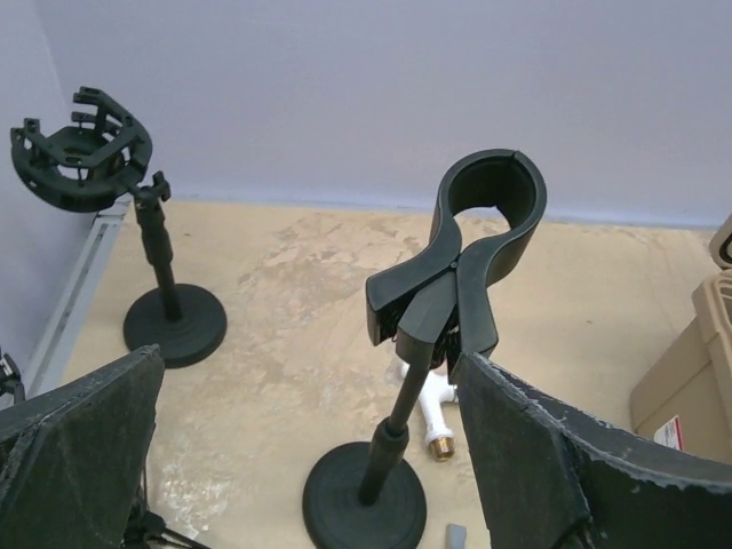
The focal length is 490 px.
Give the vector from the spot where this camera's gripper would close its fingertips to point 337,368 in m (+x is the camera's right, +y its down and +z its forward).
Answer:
(-0.014, 0.076, 0.381)

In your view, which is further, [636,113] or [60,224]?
[636,113]

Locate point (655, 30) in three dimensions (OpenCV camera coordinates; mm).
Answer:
(345, -291, 605)

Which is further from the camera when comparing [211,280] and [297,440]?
[211,280]

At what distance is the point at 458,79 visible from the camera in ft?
2.059

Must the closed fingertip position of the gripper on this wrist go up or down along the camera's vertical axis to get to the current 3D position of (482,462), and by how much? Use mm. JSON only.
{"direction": "down", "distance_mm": 21}

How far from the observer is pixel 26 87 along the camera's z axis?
1.683 feet

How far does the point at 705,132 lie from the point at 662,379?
0.418m

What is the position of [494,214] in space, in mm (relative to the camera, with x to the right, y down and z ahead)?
(192, -90, 755)

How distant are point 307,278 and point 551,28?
0.417 meters

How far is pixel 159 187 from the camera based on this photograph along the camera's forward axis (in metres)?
0.410

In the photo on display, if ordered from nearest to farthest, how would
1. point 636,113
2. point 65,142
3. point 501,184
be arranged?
point 501,184 → point 65,142 → point 636,113

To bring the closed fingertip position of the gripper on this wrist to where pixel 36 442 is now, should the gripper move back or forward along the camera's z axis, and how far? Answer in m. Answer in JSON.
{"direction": "back", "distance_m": 0.069}

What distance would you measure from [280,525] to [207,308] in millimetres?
242

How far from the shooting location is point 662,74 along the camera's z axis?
0.645 metres

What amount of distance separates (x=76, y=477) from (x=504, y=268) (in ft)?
0.573

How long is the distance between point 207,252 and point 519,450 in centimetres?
57.4

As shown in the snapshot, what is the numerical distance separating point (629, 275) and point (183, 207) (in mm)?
632

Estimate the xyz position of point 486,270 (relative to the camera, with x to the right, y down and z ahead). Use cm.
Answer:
(4.6, -0.1, 19.1)

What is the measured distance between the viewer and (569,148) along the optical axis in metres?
0.711

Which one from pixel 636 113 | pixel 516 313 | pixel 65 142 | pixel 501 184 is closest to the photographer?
pixel 501 184

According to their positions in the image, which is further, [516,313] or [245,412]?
[516,313]

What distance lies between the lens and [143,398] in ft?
0.413

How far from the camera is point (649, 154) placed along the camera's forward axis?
732 mm

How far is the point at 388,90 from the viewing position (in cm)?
62.9

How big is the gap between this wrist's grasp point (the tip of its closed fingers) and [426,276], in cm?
6.3

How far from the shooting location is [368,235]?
68.5 cm
